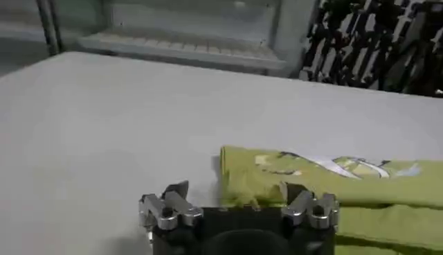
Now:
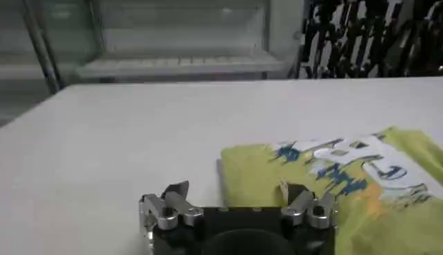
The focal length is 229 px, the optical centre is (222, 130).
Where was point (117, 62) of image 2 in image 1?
[121, 37]
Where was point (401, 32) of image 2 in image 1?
[406, 51]
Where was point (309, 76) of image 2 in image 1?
[310, 80]
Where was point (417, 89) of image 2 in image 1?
[407, 106]
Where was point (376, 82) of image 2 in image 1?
[369, 94]
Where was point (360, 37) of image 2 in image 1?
[366, 49]
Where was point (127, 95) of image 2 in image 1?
[124, 69]
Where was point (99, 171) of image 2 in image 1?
[84, 135]
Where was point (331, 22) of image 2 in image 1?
[338, 30]
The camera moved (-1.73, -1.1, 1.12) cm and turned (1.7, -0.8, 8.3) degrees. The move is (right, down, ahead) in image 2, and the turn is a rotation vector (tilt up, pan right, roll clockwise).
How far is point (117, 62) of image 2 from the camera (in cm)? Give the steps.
Same point in image 1: (121, 37)
Lens distortion: small
With the camera's turn undone = (121, 37) rotated by (-1.7, 0.8, -8.3) degrees = (114, 60)
Shift in x = 114 - 117 = -3 px, too small to triangulate
Estimated depth: about 106.1 cm
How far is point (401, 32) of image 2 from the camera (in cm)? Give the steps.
Same point in image 1: (406, 51)
Lens distortion: small
With the camera's turn undone = (406, 51) rotated by (-1.7, 0.8, -8.3) degrees = (396, 32)
Shift in x = 396 - 401 = -5 px, too small to triangulate
Estimated depth: about 126.9 cm
